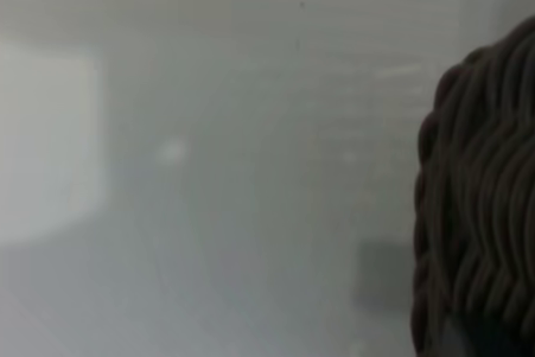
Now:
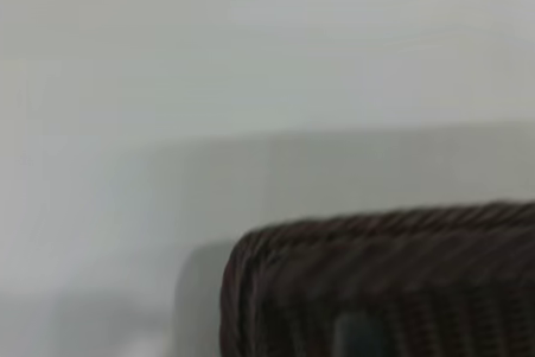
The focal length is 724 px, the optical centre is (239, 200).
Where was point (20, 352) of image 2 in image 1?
[77, 116]
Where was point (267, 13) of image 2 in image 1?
out of view
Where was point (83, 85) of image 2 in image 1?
out of view
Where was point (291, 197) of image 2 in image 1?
out of view
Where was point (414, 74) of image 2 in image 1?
out of view
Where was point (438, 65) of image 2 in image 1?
out of view
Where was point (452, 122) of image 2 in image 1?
out of view
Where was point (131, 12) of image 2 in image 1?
out of view
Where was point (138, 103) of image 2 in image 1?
out of view
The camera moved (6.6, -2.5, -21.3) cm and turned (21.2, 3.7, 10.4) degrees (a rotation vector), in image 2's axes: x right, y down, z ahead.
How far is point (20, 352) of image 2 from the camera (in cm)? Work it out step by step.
Match in image 1: (77, 116)
Lens distortion: small
With the camera's turn undone = (77, 116) rotated by (-21.2, -3.7, -10.4) degrees = (32, 425)
Disparity in y = 425 - 352 = 73 px
Pixels from centre = 425 - 200 = 225 px
Depth = (focal length * move down - pixels from centre * move ahead) / disparity = (724 * (-2.5) - 225 * (-21.3)) / 73 = (-1810 - (-4792.5)) / 73 = 2982.5 / 73 = 40.9 cm
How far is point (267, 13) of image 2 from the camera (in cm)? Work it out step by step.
Match in image 1: out of view, so can't triangulate
Depth by eye ~ 48.3 cm
